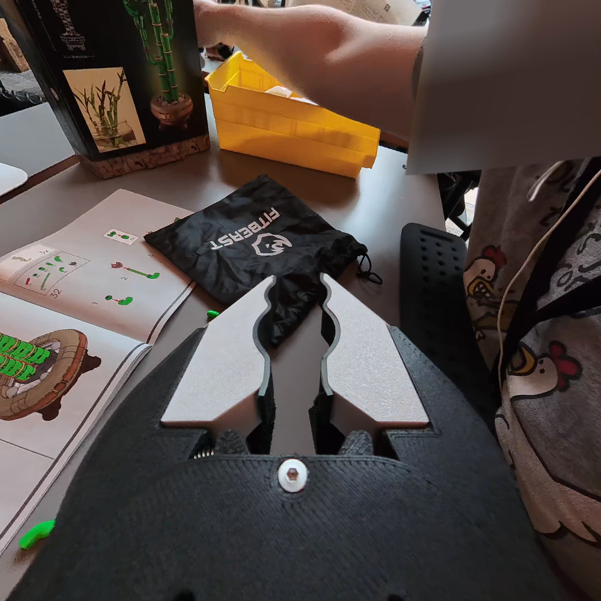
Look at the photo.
Tell me how far into the scene the point at 130,102 sits, measured from the camera.
A) 331 mm B) 220 mm
A)
What's the distance to the point at 515,265 from the camera position?
A) 492 mm B) 238 mm
B)
Quick check: how far is the point at 565,518 from the point at 323,72?
A) 508 mm B) 985 mm
A)
Estimate the distance between the camera and the point at 228,213.
A) 359 mm B) 116 mm C) 169 mm D) 246 mm
A)
